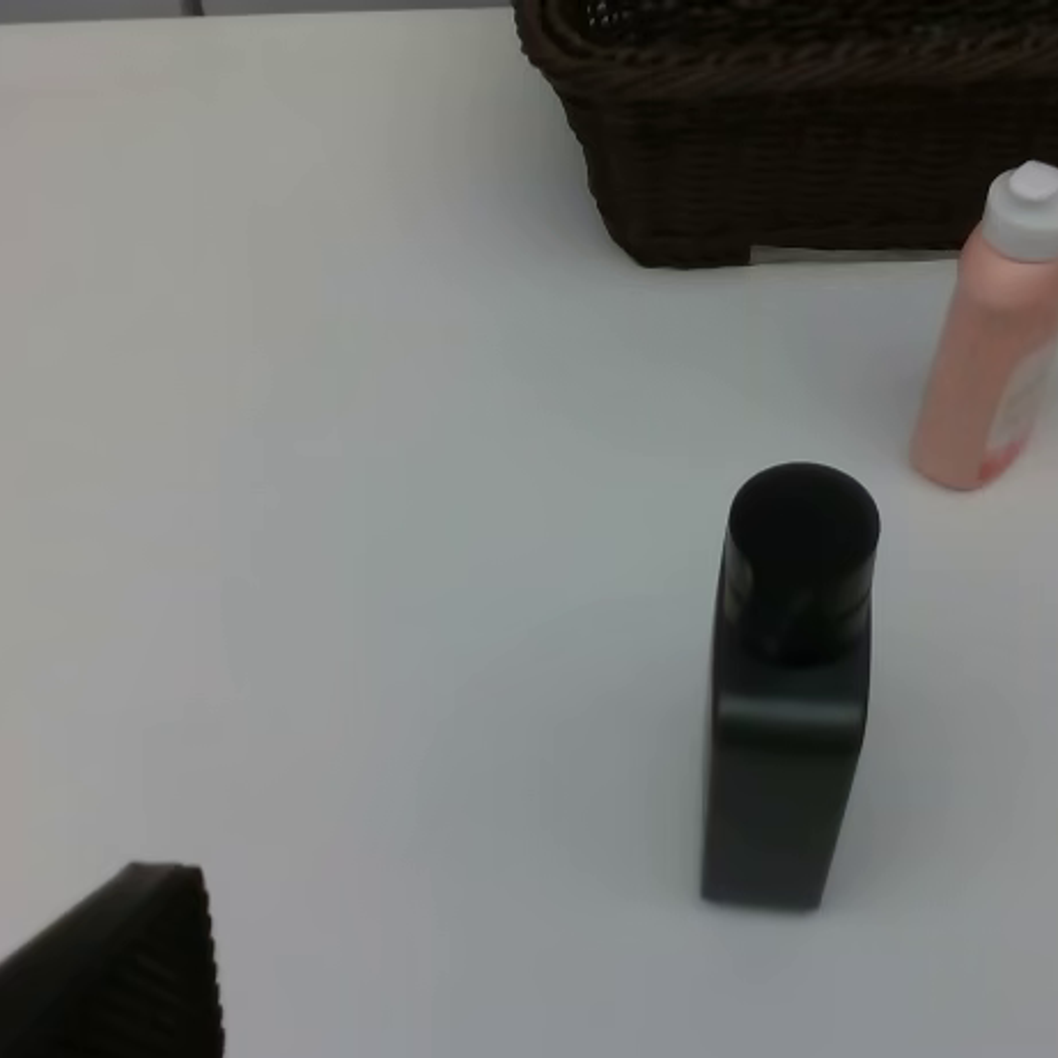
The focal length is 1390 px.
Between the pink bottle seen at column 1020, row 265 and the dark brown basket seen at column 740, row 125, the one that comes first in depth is the pink bottle.
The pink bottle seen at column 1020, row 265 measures 0.032 m across.
